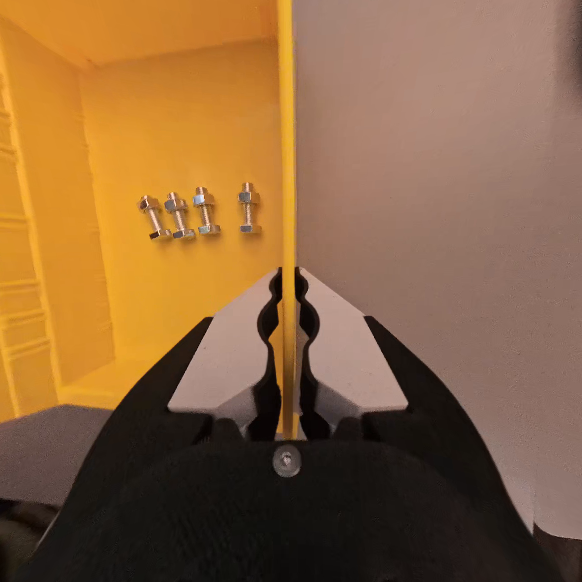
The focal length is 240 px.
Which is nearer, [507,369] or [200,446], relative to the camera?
[200,446]

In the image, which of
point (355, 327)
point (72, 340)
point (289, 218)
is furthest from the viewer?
point (72, 340)

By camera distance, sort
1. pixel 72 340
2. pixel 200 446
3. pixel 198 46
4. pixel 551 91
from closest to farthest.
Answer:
pixel 200 446 < pixel 551 91 < pixel 198 46 < pixel 72 340

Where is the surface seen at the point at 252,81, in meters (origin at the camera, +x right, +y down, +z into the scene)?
(-0.028, -0.154, 0.180)

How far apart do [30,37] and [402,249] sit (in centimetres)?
30.2

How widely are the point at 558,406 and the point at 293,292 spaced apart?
0.763 ft

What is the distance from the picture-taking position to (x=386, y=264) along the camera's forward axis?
19.1cm

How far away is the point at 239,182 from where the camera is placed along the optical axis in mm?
193

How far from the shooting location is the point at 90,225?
214 mm

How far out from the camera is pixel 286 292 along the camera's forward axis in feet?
0.392

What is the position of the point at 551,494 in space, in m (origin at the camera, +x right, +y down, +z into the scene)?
(0.212, 0.165, 0.198)

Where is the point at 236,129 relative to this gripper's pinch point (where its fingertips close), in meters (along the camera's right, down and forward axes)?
(-0.041, -0.109, 0.035)

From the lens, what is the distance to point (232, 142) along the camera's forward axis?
18.9 cm

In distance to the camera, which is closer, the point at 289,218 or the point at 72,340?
the point at 289,218

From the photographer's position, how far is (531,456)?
19.6 cm

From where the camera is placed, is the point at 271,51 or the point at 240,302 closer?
the point at 240,302

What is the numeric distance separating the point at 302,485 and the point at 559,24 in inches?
10.99

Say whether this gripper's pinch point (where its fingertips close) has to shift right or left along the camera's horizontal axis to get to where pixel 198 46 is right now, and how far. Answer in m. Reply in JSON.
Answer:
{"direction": "left", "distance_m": 0.067}

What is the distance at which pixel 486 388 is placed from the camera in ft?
0.634

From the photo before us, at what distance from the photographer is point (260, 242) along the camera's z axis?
0.199 meters

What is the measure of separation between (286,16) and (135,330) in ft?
0.814

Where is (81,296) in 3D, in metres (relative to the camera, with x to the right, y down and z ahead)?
(-0.180, 0.005, 0.210)

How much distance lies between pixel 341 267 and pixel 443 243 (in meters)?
0.077

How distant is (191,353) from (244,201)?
0.137m

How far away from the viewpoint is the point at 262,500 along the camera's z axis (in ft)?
0.146

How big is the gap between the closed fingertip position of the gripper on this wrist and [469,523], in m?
0.127

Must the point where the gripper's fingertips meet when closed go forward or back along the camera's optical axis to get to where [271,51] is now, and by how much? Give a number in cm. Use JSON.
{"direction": "forward", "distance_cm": 2.3}
